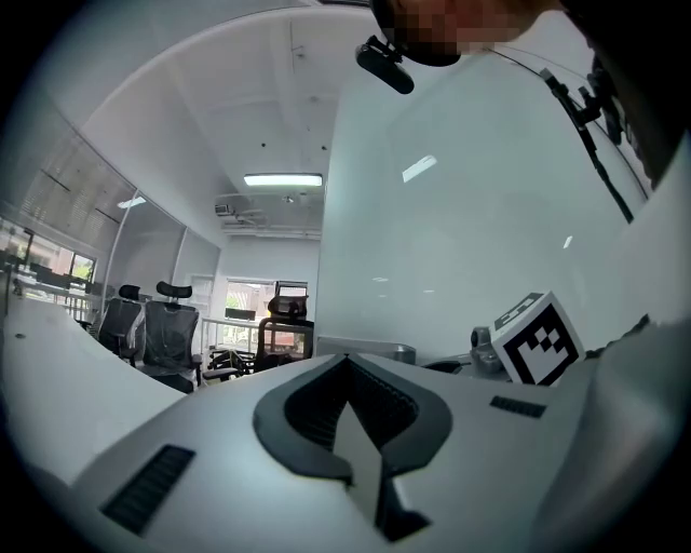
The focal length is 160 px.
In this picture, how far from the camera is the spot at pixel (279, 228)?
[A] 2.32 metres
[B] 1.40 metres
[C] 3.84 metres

[C]

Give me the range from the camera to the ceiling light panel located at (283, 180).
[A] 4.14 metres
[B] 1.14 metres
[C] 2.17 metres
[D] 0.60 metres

[C]

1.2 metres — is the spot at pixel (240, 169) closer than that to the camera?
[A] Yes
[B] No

[B]

